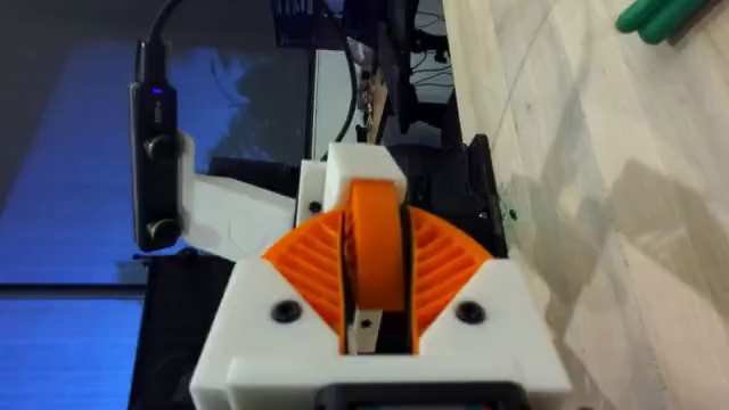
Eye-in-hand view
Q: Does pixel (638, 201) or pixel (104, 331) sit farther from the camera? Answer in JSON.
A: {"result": "pixel (104, 331)"}
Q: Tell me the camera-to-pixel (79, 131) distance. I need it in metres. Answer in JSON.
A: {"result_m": 2.43}
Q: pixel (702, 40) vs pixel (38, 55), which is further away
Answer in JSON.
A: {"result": "pixel (38, 55)"}
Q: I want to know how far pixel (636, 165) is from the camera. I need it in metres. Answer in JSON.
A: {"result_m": 0.24}
